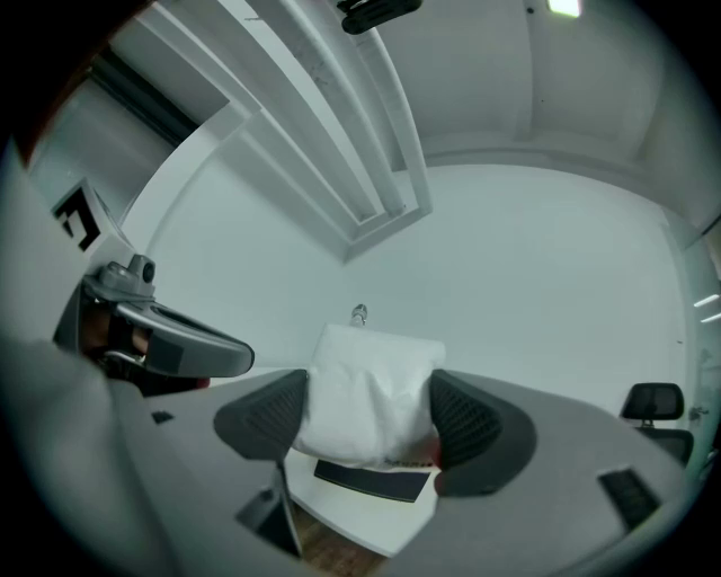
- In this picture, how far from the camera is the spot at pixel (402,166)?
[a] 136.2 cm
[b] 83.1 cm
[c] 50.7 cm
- [a] 136.2 cm
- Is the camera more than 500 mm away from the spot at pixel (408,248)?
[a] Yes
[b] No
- [a] Yes
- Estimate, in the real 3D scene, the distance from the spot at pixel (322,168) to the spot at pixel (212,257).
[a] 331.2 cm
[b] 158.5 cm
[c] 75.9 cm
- [c] 75.9 cm
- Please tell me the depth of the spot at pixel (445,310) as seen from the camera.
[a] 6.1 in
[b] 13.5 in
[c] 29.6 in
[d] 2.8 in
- [c] 29.6 in
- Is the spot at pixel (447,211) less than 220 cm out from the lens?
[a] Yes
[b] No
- [a] Yes
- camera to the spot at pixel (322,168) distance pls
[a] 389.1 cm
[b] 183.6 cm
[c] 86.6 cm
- [c] 86.6 cm
